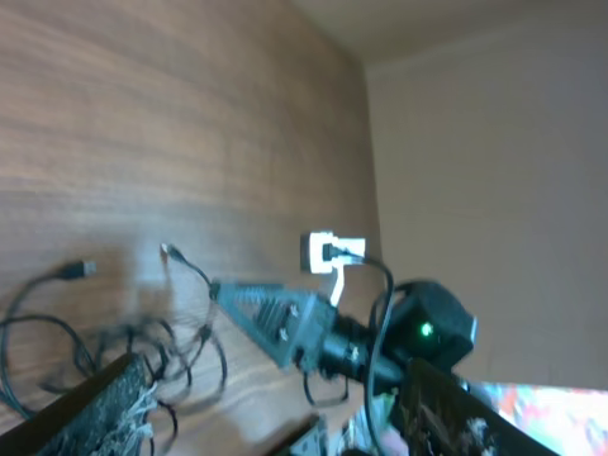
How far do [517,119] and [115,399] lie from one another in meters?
0.99

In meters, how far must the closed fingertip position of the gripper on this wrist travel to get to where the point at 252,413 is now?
0.50

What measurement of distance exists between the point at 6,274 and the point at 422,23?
0.87 meters

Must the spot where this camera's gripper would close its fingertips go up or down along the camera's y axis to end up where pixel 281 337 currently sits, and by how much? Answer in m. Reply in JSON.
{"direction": "down", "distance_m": 0.054}

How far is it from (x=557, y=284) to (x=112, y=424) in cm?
95.2

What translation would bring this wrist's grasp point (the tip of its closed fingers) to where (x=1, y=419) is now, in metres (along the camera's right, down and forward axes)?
(-0.222, 0.111, 0.199)

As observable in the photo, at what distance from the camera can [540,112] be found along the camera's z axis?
87.3cm

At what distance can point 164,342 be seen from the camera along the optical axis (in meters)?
0.43

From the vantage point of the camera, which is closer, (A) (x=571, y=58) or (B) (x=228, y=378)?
(B) (x=228, y=378)

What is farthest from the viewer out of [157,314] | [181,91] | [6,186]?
[181,91]

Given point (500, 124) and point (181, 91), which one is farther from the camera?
point (500, 124)

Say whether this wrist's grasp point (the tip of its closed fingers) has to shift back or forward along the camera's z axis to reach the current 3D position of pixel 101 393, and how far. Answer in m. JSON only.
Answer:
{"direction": "back", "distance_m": 0.026}

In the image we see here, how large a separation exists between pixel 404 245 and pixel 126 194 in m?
0.73

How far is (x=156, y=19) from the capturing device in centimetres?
46.2

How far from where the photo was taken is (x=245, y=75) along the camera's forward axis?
601mm

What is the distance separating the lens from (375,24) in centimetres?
85.2

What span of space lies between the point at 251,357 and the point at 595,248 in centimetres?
70.2

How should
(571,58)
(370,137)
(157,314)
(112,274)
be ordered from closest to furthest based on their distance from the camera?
(112,274), (157,314), (571,58), (370,137)

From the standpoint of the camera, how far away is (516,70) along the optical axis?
89.6 cm

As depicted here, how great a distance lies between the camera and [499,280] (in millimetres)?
904

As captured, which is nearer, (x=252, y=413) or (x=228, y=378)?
(x=228, y=378)

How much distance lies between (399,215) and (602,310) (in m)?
0.44

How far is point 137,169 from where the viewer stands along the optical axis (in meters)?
0.42

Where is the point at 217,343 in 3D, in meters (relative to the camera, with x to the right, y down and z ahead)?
(-0.108, 0.143, 0.501)

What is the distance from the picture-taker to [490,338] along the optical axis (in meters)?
0.91

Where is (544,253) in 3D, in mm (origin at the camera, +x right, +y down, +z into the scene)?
(489, 53, 864)

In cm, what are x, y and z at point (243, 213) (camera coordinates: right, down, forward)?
(-8.5, -2.0, 56.9)
